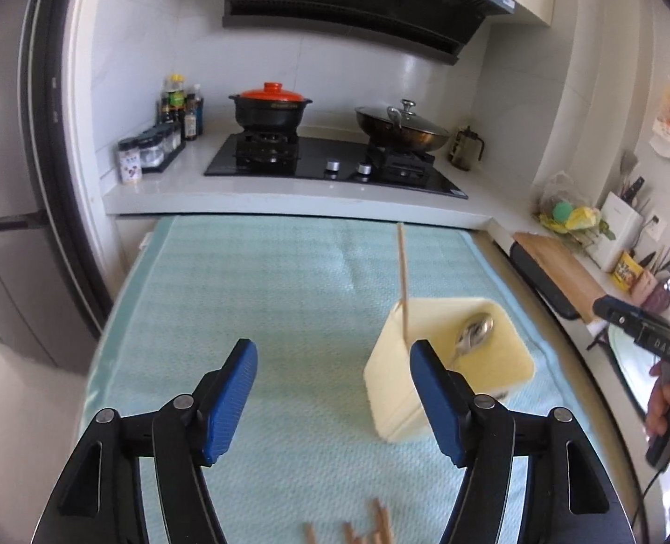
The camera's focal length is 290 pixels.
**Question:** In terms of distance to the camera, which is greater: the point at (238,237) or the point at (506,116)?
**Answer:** The point at (506,116)

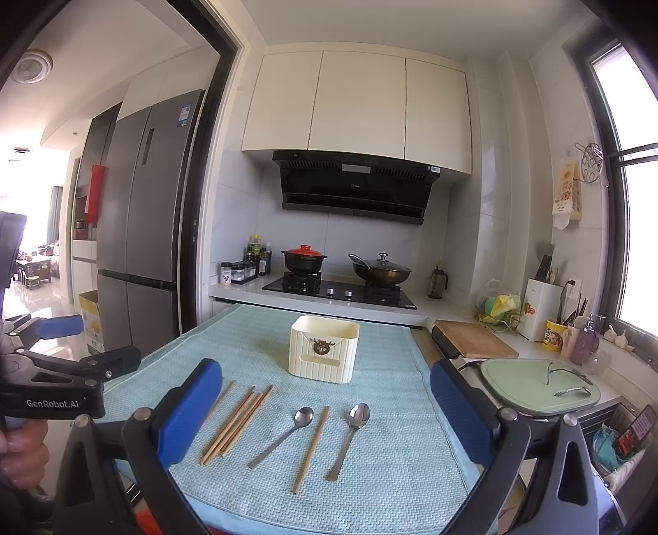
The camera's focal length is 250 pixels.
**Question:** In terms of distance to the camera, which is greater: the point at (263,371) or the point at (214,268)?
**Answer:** The point at (214,268)

